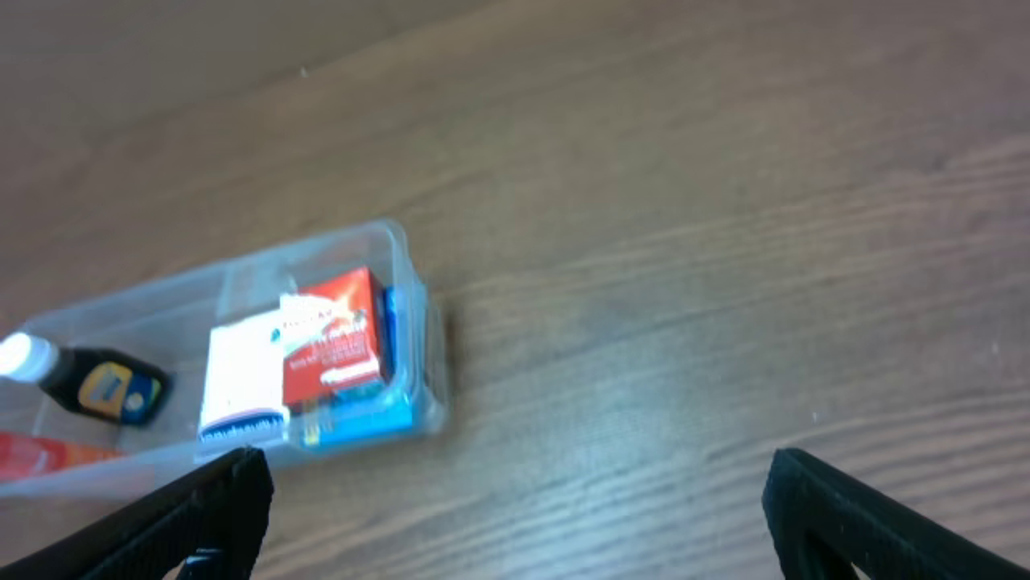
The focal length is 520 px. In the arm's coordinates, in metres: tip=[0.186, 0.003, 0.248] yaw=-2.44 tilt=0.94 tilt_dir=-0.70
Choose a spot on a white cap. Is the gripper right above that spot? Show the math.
White cap: pixel (29, 353)
Spot straight below the gripper: (606, 540)
Error right in the picture ≈ -0.381 m
Error up in the picture ≈ 0.111 m
Picture right, in the arm's axes = (cos(yaw), sin(yaw)) = (cos(-2.44), sin(-2.44)) = (-0.764, -0.645)
Picture up, in the arm's axes = (-sin(yaw), cos(yaw)) = (0.645, -0.764)
Move = error right * picture right + error up * picture up = -0.381 * (-0.764, -0.645) + 0.111 * (0.645, -0.764) = (0.363, 0.161) m
New position = tip + move = (0.186, 0.003) + (0.363, 0.161) = (0.549, 0.164) m
Length of the move = sqrt(0.363^2 + 0.161^2) = 0.397 m
Lined up (within 0.02 m)? 0.397 >= 0.02, so no
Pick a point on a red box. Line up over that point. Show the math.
Red box: pixel (333, 340)
Spot straight below the gripper: (606, 540)
Error right in the picture ≈ -0.171 m
Error up in the picture ≈ 0.121 m
Picture right, in the arm's axes = (cos(yaw), sin(yaw)) = (cos(-2.44), sin(-2.44)) = (-0.764, -0.645)
Picture up, in the arm's axes = (-sin(yaw), cos(yaw)) = (0.645, -0.764)
Move = error right * picture right + error up * picture up = -0.171 * (-0.764, -0.645) + 0.121 * (0.645, -0.764) = (0.209, 0.018) m
New position = tip + move = (0.186, 0.003) + (0.209, 0.018) = (0.395, 0.021) m
Length of the move = sqrt(0.209^2 + 0.018^2) = 0.210 m
Lined up before the move (within 0.02 m)? 0.210 >= 0.02, so no
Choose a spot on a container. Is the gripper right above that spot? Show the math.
Container: pixel (152, 321)
Spot straight below the gripper: (606, 540)
Error right in the picture ≈ -0.342 m
Error up in the picture ≈ 0.153 m
Picture right, in the arm's axes = (cos(yaw), sin(yaw)) = (cos(-2.44), sin(-2.44)) = (-0.764, -0.645)
Picture up, in the arm's axes = (-sin(yaw), cos(yaw)) = (0.645, -0.764)
Move = error right * picture right + error up * picture up = -0.342 * (-0.764, -0.645) + 0.153 * (0.645, -0.764) = (0.360, 0.104) m
New position = tip + move = (0.186, 0.003) + (0.360, 0.104) = (0.546, 0.107) m
Length of the move = sqrt(0.360^2 + 0.104^2) = 0.375 m
Lined up (within 0.02 m)? 0.375 >= 0.02, so no
